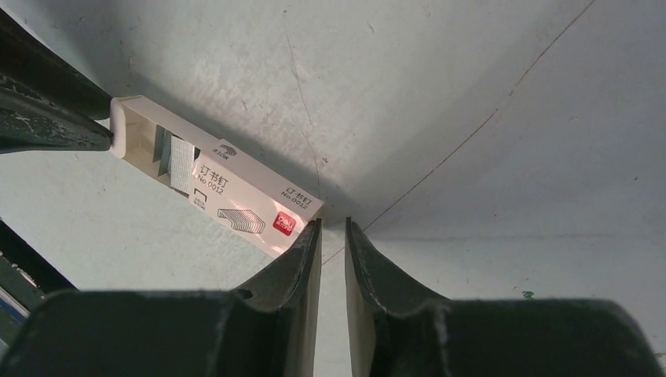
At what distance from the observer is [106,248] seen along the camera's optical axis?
0.218 metres

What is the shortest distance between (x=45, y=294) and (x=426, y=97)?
32.2 centimetres

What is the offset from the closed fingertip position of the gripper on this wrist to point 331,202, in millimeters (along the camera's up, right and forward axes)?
(11, -1, 1)

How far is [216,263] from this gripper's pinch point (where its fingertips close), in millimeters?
81

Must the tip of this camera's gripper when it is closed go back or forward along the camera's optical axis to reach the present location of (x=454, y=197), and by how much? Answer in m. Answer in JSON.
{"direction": "back", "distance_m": 0.018}

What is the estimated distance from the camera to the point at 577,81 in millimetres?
104

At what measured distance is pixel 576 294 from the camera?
0.433 ft

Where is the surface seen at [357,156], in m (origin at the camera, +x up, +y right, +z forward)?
(0.013, 0.009, 0.137)

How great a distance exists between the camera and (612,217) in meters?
0.116

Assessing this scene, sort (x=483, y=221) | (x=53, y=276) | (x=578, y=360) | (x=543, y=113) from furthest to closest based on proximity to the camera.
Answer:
1. (x=53, y=276)
2. (x=483, y=221)
3. (x=543, y=113)
4. (x=578, y=360)

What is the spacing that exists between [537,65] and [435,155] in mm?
43

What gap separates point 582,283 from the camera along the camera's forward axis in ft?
0.424

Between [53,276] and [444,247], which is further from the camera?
[53,276]

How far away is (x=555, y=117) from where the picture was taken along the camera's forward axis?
110 millimetres

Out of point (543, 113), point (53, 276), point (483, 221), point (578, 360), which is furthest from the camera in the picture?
point (53, 276)

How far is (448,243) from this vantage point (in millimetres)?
140

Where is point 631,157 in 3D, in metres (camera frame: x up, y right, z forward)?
(0.010, 0.095, 0.108)

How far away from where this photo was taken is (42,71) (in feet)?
0.431

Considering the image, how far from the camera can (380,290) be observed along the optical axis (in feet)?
0.247

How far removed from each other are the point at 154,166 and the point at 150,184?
0.030 meters

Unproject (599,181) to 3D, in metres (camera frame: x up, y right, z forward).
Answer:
(0.002, 0.089, 0.113)

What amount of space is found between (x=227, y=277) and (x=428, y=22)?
0.530 ft

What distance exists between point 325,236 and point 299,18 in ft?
0.301

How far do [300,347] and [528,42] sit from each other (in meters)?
0.108

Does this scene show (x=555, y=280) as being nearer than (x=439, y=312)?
No

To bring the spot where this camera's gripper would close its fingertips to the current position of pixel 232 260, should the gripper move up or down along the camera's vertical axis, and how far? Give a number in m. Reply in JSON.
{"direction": "down", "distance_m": 0.022}
